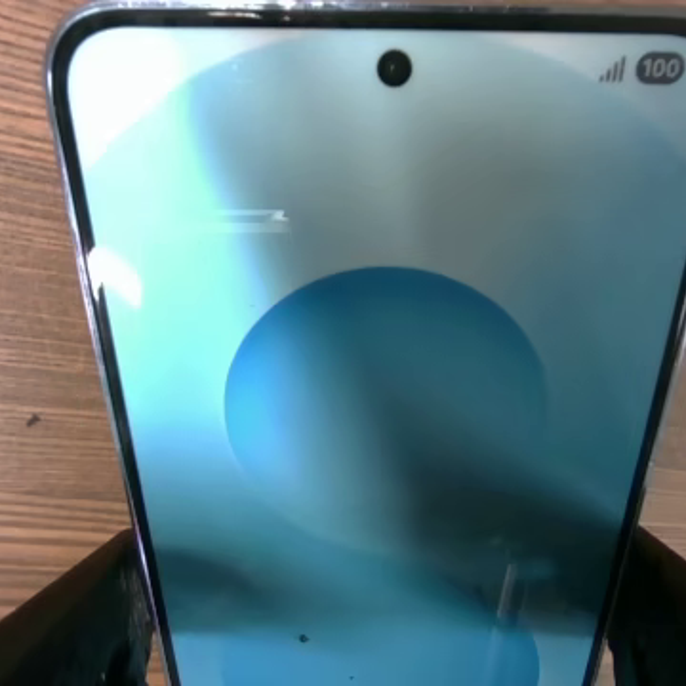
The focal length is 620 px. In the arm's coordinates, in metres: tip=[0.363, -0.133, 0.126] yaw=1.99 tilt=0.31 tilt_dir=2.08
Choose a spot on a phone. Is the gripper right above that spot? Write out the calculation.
Phone: pixel (395, 191)
Where the gripper would land: (377, 562)
Offset right in the image ≈ 0.001 m
Offset up in the image ≈ 0.056 m
Image right, in the arm's axes = (cos(yaw), sin(yaw)) = (cos(1.99), sin(1.99)) = (-0.407, 0.913)
Image up, in the arm's axes = (-sin(yaw), cos(yaw)) = (-0.913, -0.407)
Move = offset right × image right + offset up × image up = 0.001 × (-0.407, 0.913) + 0.056 × (-0.913, -0.407) = (-0.052, -0.022) m
New position = tip + move = (0.363, -0.133) + (-0.052, -0.022) = (0.311, -0.155) m
Length of the move = √((-0.052)² + (-0.022)²) = 0.056 m
Lined up (within 0.02 m)? 0.056 ≥ 0.02, so no
